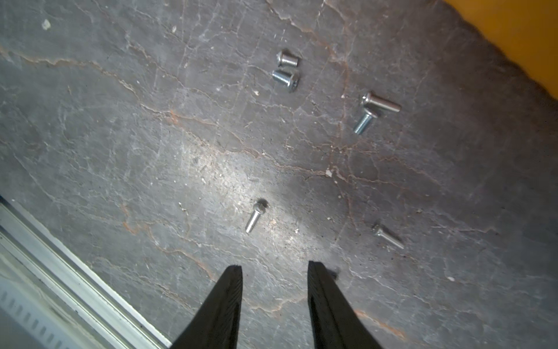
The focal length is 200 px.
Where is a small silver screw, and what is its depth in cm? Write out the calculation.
Pixel: (258, 206)
Edges: (250, 231), (261, 203)
Size in the image = sqrt((261 - 250)**2 + (231 - 203)**2) = 30 px
Physical size ~ 2.3 cm
Depth = focal length * physical size / size in the image = 200 * 2.3 / 30 = 15.3 cm
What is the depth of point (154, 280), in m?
0.177
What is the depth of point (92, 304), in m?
0.197
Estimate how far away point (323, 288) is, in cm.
8.0
